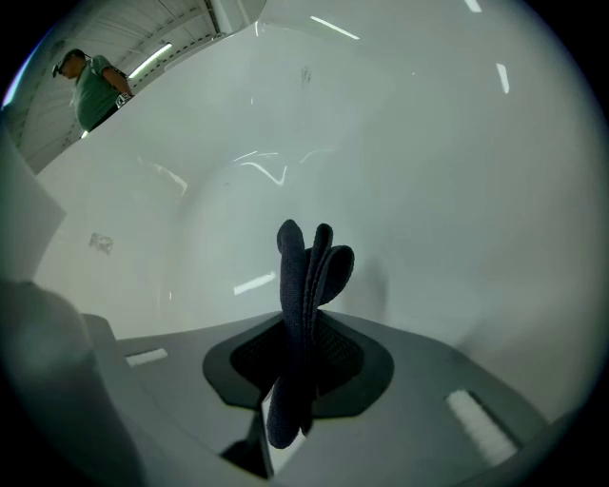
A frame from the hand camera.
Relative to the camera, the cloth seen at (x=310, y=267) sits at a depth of 99 millimetres.
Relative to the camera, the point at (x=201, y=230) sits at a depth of 375 millimetres.
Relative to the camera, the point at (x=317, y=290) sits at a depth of 96 millimetres.
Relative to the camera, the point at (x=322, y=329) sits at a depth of 86 millimetres.
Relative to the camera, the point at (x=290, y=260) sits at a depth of 100 millimetres.
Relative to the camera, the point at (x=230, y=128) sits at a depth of 429 millimetres.
